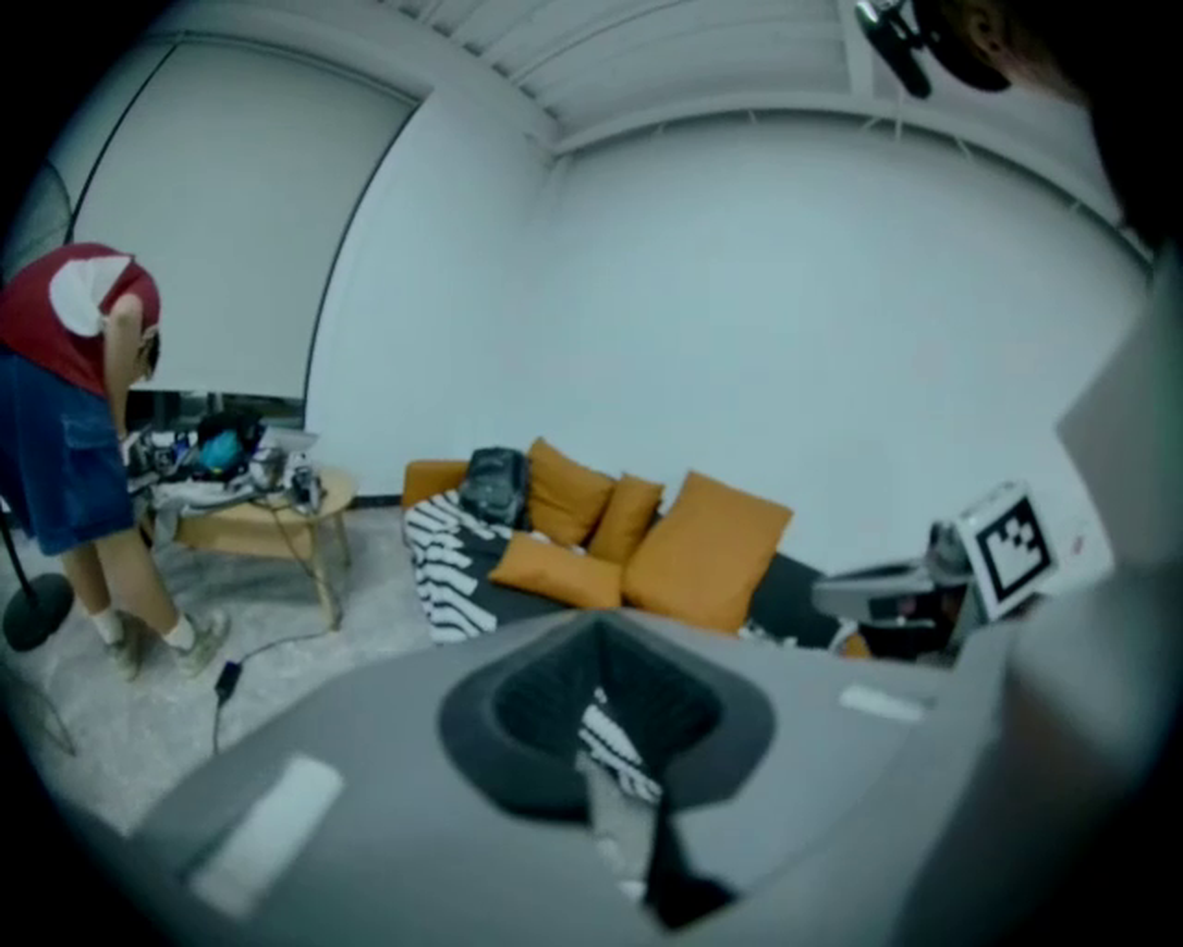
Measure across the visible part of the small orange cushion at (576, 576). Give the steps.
True size ≈ 34.4 cm
Edge pixels: (504, 555), (622, 590)
Size in pixels = √((622 - 504)² + (590 - 555)²) = 123 px
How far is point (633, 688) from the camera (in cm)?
8.2
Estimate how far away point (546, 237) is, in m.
1.46
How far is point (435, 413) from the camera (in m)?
1.50
